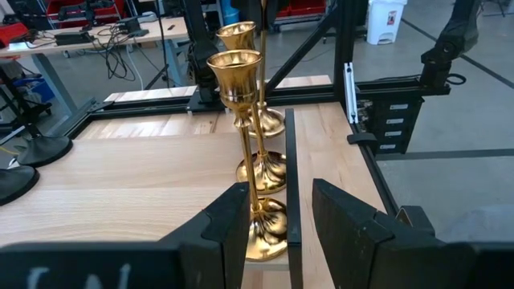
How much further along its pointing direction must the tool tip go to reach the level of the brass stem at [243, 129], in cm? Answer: 7.1 cm
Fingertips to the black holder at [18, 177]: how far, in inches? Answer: 14.8 in
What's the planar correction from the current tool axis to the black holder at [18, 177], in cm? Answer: Left: 31.1 cm, down: 9.1 cm
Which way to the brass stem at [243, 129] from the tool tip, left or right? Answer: Left
